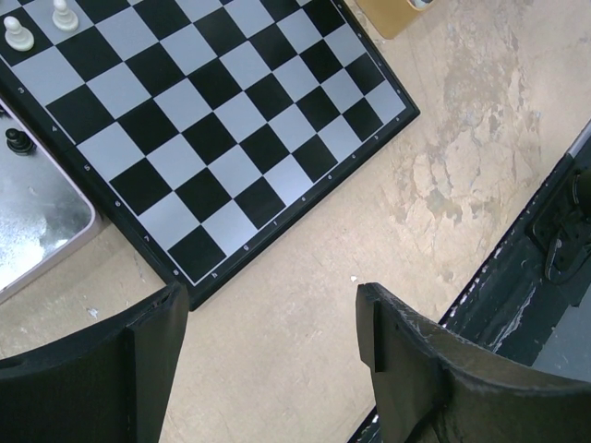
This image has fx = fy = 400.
Query: camera to the surface at 491,343 distance pls
(in inches) Reply in plain English.
Result: Depth: 15.8 in.
Query: The surface at 491,343 to the surface at 29,72, how far? (in inches) Reply in plain English.
Result: Somewhere around 18.2 in.
Query: What's the range from the camera to the surface at 235,264? (in inches) Reply in plain English.
Result: Roughly 12.0 in from the viewpoint.
Query: What's the depth to the surface at 311,160? (in inches) Reply in plain English.
Result: The depth is 13.3 in.
